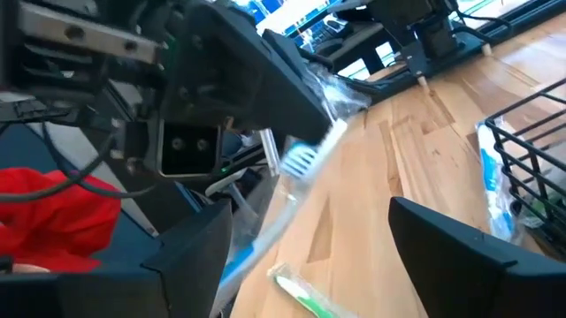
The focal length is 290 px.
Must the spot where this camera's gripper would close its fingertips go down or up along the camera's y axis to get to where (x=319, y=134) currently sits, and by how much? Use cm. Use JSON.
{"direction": "up", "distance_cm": 2.8}

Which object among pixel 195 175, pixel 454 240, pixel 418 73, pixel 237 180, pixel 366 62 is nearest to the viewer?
pixel 454 240

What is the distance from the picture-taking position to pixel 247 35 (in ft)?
0.407

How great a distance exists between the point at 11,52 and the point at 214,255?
10.0 centimetres

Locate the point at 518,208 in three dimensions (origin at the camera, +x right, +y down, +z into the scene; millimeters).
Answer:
(179, 38, 220)

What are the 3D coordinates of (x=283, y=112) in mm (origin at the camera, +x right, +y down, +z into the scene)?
(-2, -20, 122)

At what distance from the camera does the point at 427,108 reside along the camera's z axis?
1.483 ft

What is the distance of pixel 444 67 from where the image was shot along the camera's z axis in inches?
19.91

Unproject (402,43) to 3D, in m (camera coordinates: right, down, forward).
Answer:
(0.336, -0.339, 0.833)

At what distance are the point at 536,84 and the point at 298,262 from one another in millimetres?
368

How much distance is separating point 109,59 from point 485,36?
56.8cm

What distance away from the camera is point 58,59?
4.41 inches

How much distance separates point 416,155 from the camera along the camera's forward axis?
1.236 ft

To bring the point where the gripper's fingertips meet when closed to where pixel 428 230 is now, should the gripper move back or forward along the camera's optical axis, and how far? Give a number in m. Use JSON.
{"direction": "back", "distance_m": 0.028}

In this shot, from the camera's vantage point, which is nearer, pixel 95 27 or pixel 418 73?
pixel 95 27

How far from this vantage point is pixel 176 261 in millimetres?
62

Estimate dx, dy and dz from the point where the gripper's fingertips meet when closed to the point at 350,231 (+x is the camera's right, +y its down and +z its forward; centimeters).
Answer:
(6.3, 6.8, 22.7)

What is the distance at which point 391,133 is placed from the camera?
0.453 meters

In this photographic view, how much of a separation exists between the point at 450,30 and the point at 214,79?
51.5 centimetres

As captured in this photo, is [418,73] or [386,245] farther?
[418,73]

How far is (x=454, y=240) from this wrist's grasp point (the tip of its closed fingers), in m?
0.049

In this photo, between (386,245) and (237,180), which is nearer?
(386,245)

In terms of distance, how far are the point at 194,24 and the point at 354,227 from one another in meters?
0.285

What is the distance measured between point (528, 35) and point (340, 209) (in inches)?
16.22

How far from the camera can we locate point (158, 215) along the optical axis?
269.3 centimetres

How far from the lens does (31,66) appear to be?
106 mm

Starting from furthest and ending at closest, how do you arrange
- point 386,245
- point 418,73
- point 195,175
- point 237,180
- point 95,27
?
point 237,180
point 418,73
point 386,245
point 195,175
point 95,27
